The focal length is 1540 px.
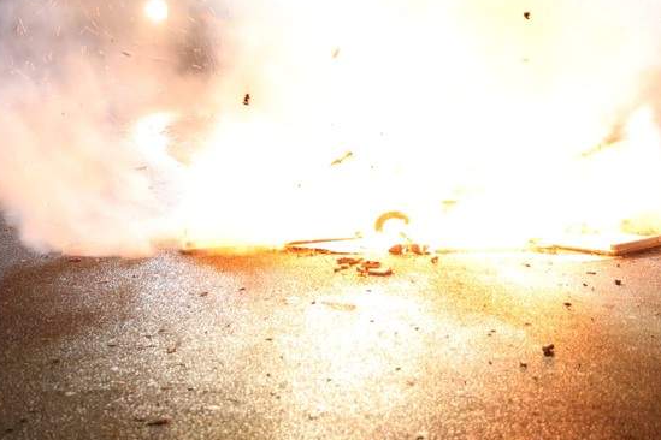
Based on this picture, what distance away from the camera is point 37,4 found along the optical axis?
16.3 metres

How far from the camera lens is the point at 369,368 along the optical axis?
622cm

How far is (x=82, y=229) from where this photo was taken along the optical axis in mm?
9071

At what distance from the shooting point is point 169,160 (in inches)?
462

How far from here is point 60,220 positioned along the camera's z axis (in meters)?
9.26

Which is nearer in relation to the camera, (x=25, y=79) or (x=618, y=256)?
(x=618, y=256)

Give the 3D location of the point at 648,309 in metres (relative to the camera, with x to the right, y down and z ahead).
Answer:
(1.50, 0.42, 7.23)

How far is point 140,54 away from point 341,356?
44.5ft

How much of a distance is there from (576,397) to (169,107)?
10.0 meters

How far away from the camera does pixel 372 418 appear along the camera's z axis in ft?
18.3

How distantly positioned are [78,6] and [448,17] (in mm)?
7376

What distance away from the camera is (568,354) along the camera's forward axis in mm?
6427

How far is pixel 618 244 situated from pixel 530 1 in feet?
9.55

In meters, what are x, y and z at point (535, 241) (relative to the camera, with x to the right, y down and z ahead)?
(1.17, 0.12, 8.77)

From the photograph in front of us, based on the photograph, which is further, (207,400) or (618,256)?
(618,256)

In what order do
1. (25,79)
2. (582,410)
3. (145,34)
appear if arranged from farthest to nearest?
(145,34)
(25,79)
(582,410)

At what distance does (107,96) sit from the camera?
52.5ft

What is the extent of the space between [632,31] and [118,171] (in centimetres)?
382

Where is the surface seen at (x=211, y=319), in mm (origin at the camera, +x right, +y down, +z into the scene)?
(-544, 452, 7072)

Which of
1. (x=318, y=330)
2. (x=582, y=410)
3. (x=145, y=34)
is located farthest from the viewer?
(x=145, y=34)

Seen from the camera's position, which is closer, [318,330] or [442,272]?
[318,330]

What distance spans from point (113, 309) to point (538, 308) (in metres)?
2.00

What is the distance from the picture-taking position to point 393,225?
8.87 meters
